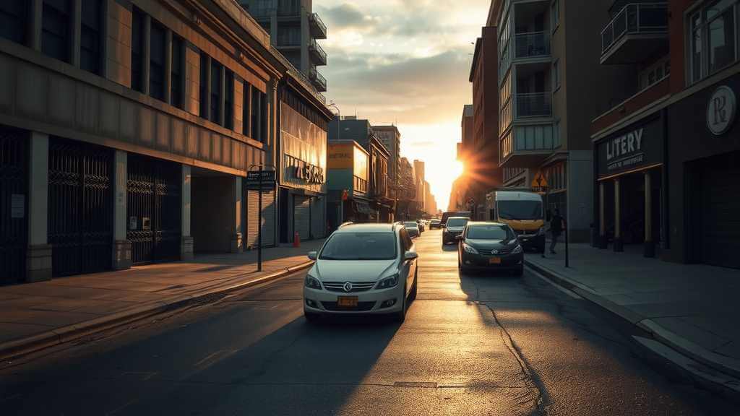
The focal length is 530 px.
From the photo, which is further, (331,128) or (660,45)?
(331,128)

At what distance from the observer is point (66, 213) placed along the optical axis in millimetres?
13750

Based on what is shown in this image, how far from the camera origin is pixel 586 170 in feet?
99.4

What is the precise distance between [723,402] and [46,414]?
596cm

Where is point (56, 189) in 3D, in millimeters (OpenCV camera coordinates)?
(-7974, -468, 13375)

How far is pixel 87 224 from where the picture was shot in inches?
569

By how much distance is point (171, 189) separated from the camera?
1922 centimetres

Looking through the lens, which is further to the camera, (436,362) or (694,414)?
(436,362)

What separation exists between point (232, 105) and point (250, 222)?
18.6ft

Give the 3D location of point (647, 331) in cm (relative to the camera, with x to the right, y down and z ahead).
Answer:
(405, 180, 770)

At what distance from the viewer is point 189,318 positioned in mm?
9070

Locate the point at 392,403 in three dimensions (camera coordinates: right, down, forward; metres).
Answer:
(0.20, 1.75, 4.71)

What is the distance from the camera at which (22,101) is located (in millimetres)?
12062

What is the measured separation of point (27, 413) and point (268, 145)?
24175 millimetres

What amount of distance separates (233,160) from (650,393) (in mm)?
20736

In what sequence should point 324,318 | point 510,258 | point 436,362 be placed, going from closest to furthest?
point 436,362, point 324,318, point 510,258

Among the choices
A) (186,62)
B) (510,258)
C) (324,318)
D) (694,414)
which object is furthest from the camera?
(186,62)

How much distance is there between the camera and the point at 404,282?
27.9 feet

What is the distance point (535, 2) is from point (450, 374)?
3200 cm

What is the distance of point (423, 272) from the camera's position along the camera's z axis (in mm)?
16047

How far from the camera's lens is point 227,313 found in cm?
957

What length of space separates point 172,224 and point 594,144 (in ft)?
63.7

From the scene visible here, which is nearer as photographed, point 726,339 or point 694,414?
point 694,414
